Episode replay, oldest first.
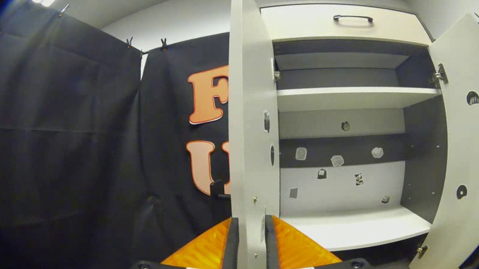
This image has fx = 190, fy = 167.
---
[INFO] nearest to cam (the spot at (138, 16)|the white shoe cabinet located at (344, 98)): The white shoe cabinet located at (344, 98).
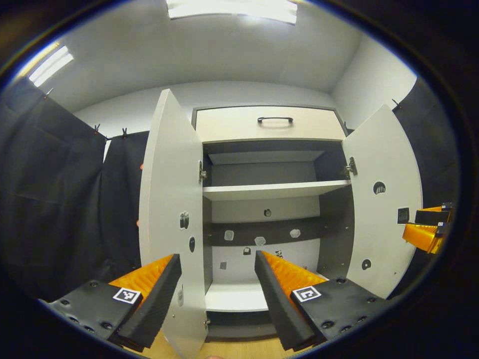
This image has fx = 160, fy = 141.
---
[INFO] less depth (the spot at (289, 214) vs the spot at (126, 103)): The spot at (289, 214).
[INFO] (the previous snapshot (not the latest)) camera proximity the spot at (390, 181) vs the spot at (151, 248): The spot at (390, 181).
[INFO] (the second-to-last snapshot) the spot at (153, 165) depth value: 35 inches.
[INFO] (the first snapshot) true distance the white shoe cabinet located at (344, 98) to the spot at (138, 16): 108 inches.
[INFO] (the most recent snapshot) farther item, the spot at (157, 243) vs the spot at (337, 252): The spot at (337, 252).
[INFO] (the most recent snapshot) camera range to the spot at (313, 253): 25 inches.
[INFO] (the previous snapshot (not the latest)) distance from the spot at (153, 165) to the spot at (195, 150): 10 inches.
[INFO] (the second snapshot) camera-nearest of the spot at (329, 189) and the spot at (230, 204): The spot at (329, 189).
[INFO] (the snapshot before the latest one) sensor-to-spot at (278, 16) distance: 17 inches.
